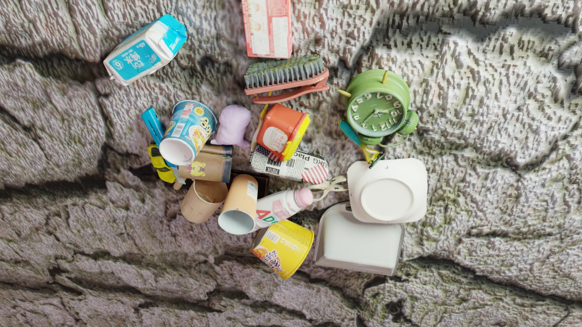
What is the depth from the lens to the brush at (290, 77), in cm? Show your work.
Edges: (245, 86), (329, 72)
Real size parallel to the image plane ≈ 14.7 cm
Apparent size = √((329 − 245)² + (86 − 72)²) = 85 px
Focal length ≈ 420 px
Depth = focal length × real size ÷ apparent size = 420 × 14.7 ÷ 85 = 72.6 cm
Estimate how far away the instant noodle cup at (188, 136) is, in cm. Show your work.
Edges: (201, 102), (177, 165)
Real size parallel to the image plane ≈ 13.5 cm
Apparent size = √((201 − 177)² + (165 − 102)²) = 67 px
Depth = focal length × real size ÷ apparent size = 420 × 13.5 ÷ 67 = 84.6 cm
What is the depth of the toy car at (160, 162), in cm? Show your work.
Edges: (150, 144), (171, 183)
Real size parallel to the image plane ≈ 10.2 cm
Apparent size = √((171 − 150)² + (183 − 144)²) = 44 px
Depth = focal length × real size ÷ apparent size = 420 × 10.2 ÷ 44 = 97.4 cm
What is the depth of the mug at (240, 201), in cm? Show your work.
Edges: (253, 176), (231, 233)
Real size parallel to the image plane ≈ 13.3 cm
Apparent size = √((253 − 231)² + (233 − 176)²) = 61 px
Depth = focal length × real size ÷ apparent size = 420 × 13.3 ÷ 61 = 91.6 cm
